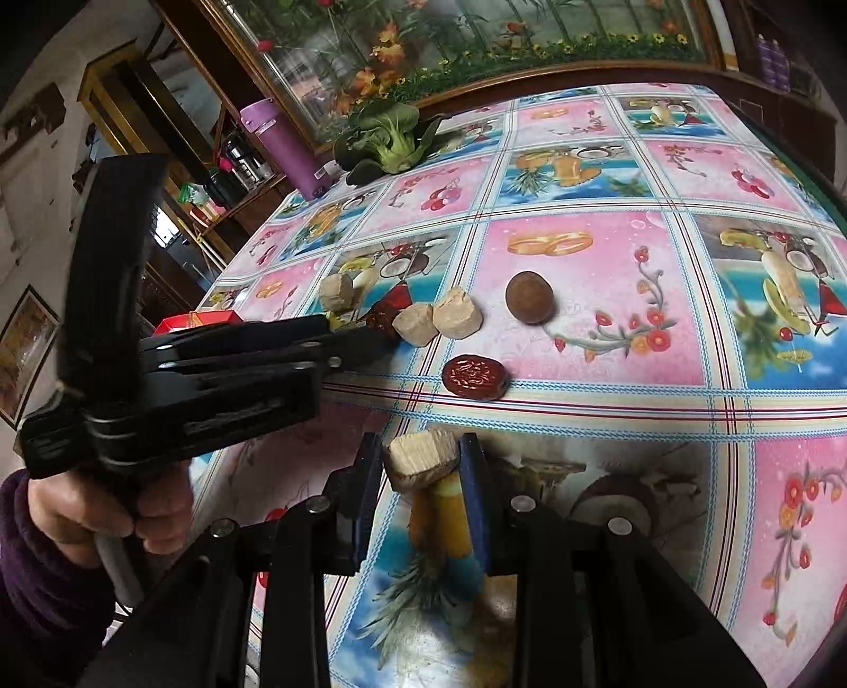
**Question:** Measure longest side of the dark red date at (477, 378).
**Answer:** Best guess, 1.1 inches.

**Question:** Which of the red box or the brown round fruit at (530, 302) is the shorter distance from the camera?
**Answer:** It's the brown round fruit.

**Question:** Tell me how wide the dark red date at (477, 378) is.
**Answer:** I'd estimate 0.7 inches.

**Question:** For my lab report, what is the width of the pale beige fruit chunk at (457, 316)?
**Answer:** I'd put it at 0.9 inches.

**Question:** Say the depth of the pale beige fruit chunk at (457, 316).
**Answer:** The camera is 6.2 inches from the pale beige fruit chunk at (457, 316).

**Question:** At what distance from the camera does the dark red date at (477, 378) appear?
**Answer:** 5.1 inches or so.

